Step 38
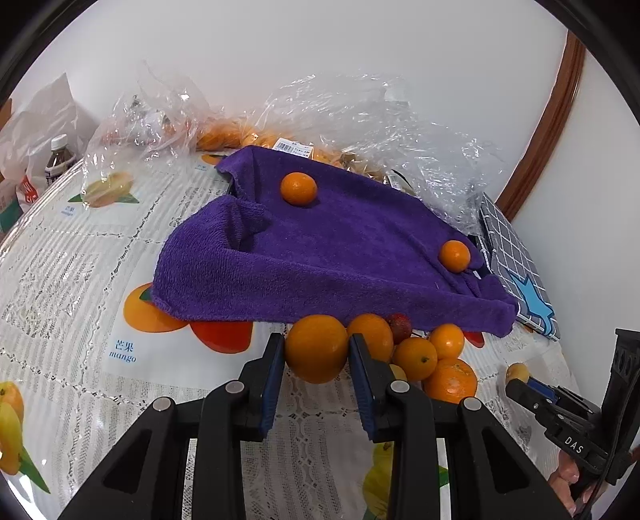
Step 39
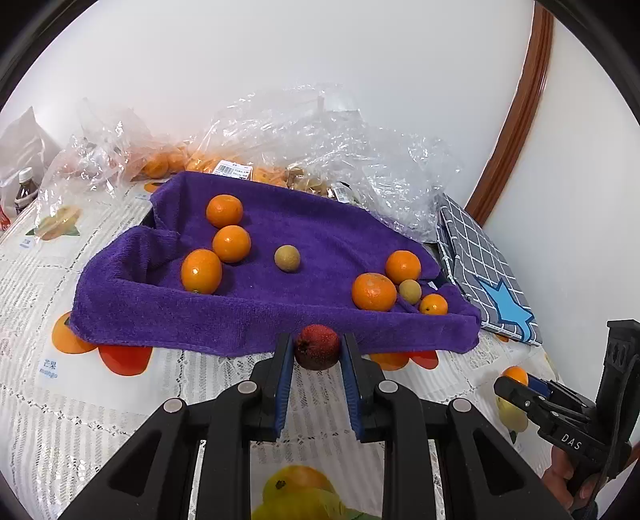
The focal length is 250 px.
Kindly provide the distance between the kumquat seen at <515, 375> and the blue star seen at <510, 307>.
approx 24.3 cm
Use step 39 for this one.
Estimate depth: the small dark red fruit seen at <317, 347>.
Depth: 11.4 cm.
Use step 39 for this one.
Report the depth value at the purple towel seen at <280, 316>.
Estimated at 14.8 cm.
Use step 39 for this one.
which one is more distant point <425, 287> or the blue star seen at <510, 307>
The farther one is the blue star seen at <510, 307>.
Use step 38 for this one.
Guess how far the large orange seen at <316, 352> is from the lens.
Its depth is about 10.8 cm.
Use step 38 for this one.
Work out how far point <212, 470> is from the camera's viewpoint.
It's roughly 4.2 cm from the lens.
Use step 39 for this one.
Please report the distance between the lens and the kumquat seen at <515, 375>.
The depth is 15.4 cm.
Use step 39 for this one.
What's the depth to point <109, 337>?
Maybe 11.2 cm.
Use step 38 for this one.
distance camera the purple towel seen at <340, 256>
Somewhere near 22.1 cm.
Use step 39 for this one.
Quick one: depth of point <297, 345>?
Approximately 11.9 cm.
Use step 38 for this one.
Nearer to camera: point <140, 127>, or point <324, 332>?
Point <324, 332> is in front.
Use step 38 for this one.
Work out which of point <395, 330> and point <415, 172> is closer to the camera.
Point <395, 330>.
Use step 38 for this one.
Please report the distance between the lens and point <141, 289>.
Around 12.9 cm.
